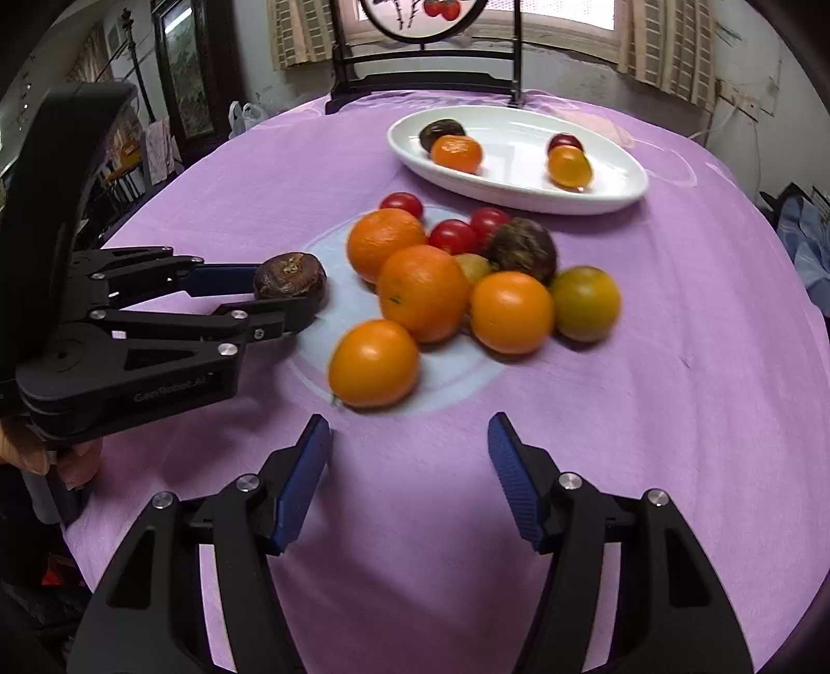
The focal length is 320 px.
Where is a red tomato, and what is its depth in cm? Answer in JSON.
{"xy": [454, 237], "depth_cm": 16.9}
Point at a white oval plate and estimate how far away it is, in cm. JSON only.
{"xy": [506, 157], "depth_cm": 27.2}
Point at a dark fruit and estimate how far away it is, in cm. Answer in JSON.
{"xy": [445, 127], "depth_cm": 23.7}
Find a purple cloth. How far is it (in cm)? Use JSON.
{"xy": [407, 572], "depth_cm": 9.4}
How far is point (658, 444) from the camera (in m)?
0.108
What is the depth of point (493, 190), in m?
0.188
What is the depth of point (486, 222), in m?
0.180
